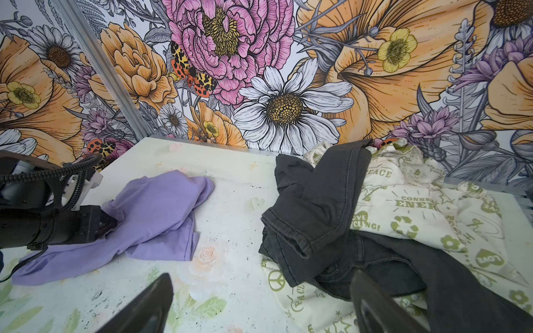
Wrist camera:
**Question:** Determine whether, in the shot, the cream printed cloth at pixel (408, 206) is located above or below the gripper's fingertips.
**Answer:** Above.

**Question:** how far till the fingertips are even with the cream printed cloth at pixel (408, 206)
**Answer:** Approximately 161 millimeters.

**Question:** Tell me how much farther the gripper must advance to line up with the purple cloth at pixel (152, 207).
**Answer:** Approximately 302 millimeters.

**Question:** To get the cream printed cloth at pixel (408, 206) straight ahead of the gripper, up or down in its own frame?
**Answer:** Down.

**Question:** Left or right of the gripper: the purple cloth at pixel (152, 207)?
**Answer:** Left.

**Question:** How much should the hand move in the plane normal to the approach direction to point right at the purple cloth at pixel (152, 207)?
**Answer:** Left 250 millimeters; down 170 millimeters.

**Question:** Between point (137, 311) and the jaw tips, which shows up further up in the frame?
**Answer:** The jaw tips.

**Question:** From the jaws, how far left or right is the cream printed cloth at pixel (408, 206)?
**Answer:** Right 217 millimeters.

